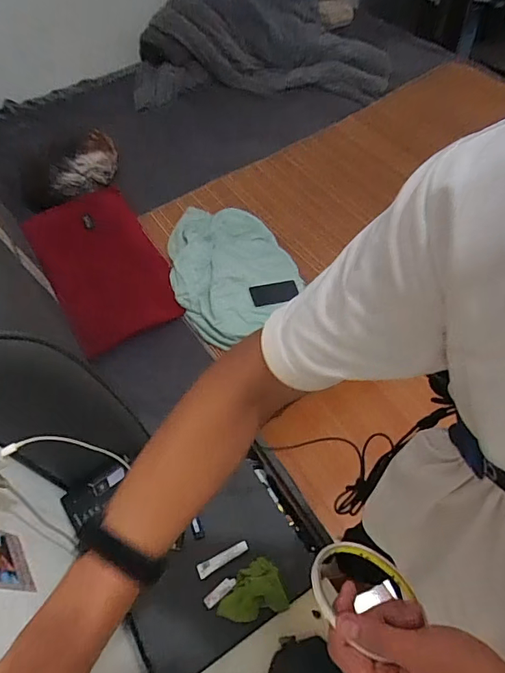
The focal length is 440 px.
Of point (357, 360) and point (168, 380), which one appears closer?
point (357, 360)

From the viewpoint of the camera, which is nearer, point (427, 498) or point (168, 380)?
point (427, 498)

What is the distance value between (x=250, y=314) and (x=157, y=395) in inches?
14.89

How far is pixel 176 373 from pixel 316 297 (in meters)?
1.096

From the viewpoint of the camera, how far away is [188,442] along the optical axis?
35.4cm

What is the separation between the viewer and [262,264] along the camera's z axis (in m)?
1.520

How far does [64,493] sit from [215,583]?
1.366 ft

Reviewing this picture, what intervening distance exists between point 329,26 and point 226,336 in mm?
2044

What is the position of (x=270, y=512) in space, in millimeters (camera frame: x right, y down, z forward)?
(47, 467, 1179)

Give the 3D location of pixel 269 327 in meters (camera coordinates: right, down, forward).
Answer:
(0.014, -0.008, 0.362)

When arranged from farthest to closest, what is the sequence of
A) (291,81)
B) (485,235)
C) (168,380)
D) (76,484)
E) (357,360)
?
1. (291,81)
2. (168,380)
3. (76,484)
4. (357,360)
5. (485,235)

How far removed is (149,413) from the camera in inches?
51.63

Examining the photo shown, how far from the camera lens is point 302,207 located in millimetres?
1873

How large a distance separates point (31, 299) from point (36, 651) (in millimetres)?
1097

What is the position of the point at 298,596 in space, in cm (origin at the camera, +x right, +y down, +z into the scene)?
(10.5, 58.8, 100.7)

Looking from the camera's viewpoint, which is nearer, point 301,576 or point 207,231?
point 301,576

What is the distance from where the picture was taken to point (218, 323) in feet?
4.640

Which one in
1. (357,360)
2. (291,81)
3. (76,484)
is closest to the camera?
(357,360)

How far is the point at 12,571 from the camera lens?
2.155 ft

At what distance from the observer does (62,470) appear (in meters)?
1.039

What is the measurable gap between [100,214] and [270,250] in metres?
0.669

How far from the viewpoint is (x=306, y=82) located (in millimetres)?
2257

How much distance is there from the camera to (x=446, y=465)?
462 millimetres
